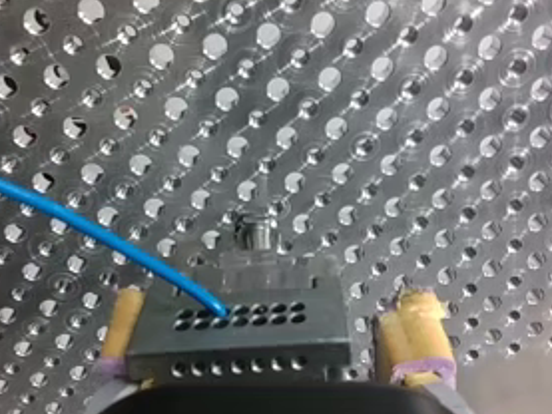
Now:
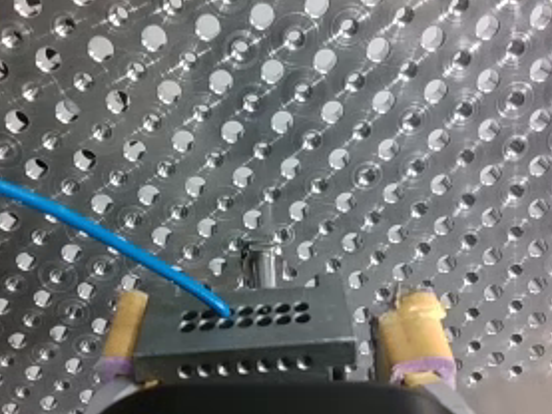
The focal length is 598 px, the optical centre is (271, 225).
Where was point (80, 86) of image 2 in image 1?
[70, 50]
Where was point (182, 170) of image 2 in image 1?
[174, 139]
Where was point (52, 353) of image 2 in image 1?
[42, 328]
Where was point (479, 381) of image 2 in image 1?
[476, 359]
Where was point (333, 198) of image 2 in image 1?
[330, 169]
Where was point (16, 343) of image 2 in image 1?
[5, 317]
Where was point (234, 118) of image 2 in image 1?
[228, 84]
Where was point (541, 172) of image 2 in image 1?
[542, 143]
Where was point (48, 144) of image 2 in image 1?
[37, 110]
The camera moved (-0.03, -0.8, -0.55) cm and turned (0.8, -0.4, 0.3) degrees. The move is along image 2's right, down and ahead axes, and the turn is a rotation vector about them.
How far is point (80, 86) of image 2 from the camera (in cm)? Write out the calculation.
Match in image 1: (70, 50)
Lens distortion: small
With the camera's turn undone = (70, 50) rotated by (-0.8, 0.4, -0.3) degrees = (75, 60)
Disparity in y = 60 - 86 = -26 px
Pixels from centre = 60 - 225 = -165 px
Depth = (focal length * move down - pixels from centre * move ahead) / disparity = (598 * (-0.8) - (-165) * (-0.55)) / (-26) = (-478.4 - 90.75) / (-26) = -569.15 / (-26) = 21.9 cm
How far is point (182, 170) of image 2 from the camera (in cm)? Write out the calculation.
Match in image 1: (174, 139)
Lens distortion: small
With the camera's turn undone = (174, 139) rotated by (-0.8, 0.4, -0.3) degrees = (178, 148)
Disparity in y = 148 - 170 = -22 px
Pixels from centre = 148 - 225 = -77 px
Depth = (focal length * move down - pixels from centre * move ahead) / disparity = (598 * (-0.8) - (-77) * (-0.55)) / (-22) = (-478.4 - 42.35) / (-22) = -520.75 / (-22) = 23.7 cm
